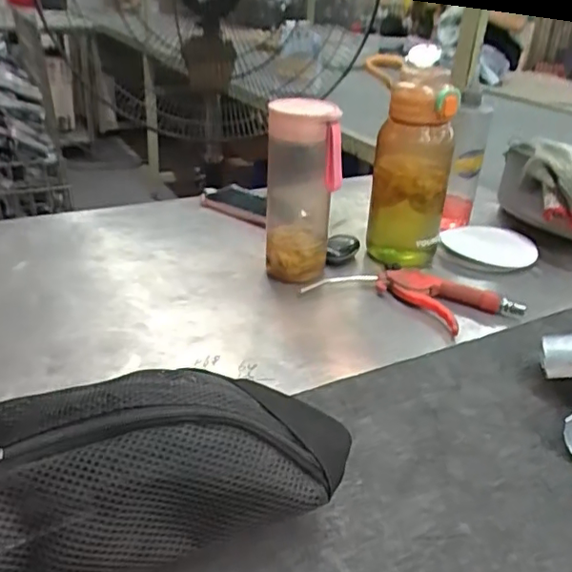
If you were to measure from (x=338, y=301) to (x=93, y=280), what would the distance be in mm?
269

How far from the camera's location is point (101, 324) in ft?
1.870

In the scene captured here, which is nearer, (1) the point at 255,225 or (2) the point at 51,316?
(2) the point at 51,316

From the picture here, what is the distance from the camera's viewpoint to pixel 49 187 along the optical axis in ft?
5.865

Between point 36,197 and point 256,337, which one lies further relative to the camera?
point 36,197

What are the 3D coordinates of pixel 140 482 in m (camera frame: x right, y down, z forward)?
(-0.077, 0.105, 0.310)

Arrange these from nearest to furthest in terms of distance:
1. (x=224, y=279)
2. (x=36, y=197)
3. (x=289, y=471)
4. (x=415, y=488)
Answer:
(x=289, y=471) < (x=415, y=488) < (x=224, y=279) < (x=36, y=197)

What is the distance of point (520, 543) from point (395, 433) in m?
0.116

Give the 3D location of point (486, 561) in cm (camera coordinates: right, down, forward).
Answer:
(12.2, 16.8, 35.5)

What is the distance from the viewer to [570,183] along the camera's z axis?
692 millimetres

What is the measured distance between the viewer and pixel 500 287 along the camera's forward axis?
681 mm

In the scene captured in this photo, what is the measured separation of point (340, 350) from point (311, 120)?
22.3 cm

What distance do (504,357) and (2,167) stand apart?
1.725m

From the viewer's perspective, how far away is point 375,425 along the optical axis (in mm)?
459

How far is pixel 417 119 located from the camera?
64.6 centimetres

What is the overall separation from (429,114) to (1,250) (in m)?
0.533

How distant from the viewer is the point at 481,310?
0.625 metres

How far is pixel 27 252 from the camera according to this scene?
70.8cm

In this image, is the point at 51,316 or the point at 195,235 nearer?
the point at 51,316

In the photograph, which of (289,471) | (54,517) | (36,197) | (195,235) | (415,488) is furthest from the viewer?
(36,197)

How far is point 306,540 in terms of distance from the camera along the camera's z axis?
36.1 centimetres

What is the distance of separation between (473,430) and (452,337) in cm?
12.9

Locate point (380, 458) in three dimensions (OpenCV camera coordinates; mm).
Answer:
(69, 126, 427)
